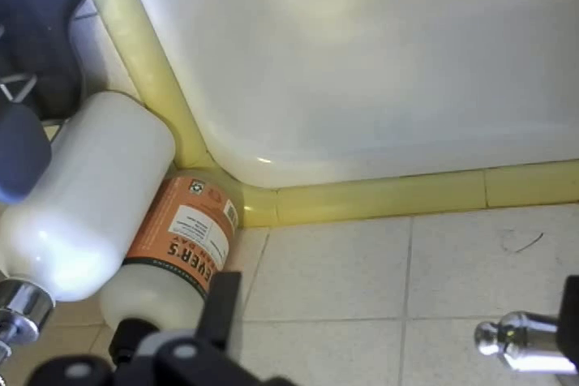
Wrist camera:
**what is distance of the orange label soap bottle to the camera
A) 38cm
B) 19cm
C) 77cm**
A)

